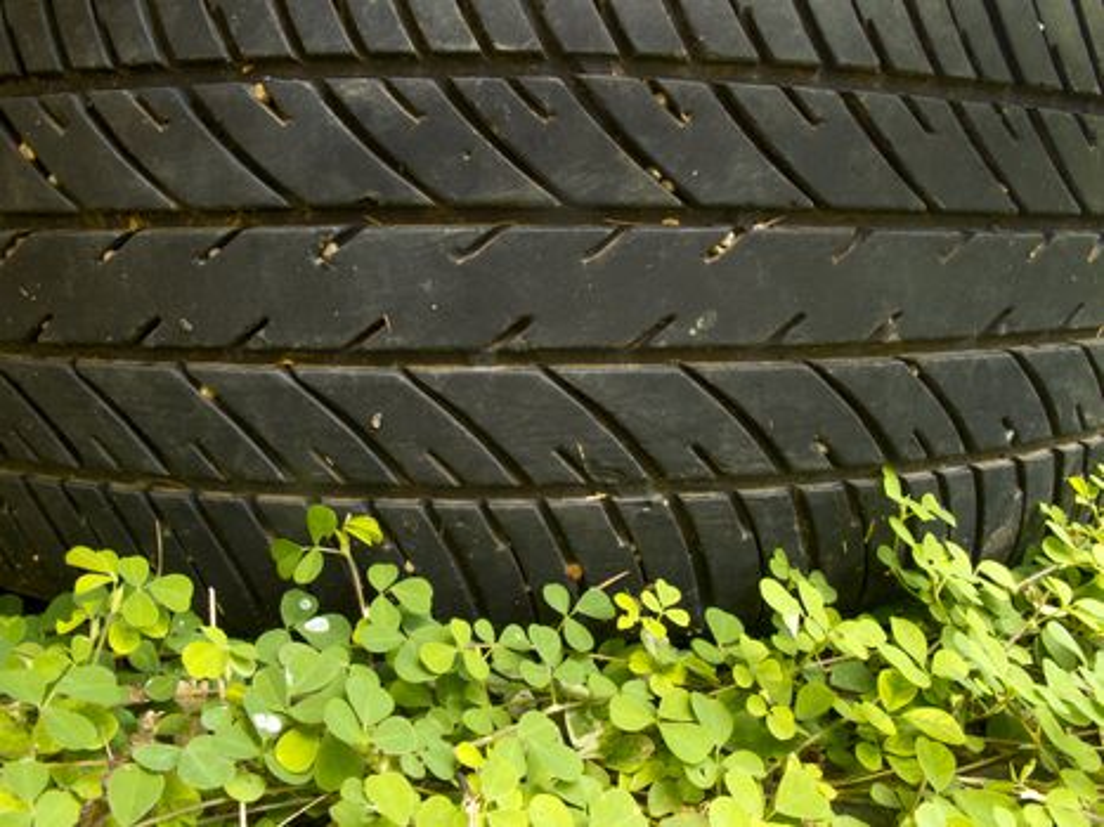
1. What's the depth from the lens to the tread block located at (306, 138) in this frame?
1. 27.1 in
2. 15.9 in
2.
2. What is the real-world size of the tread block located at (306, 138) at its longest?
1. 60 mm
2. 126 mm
1.
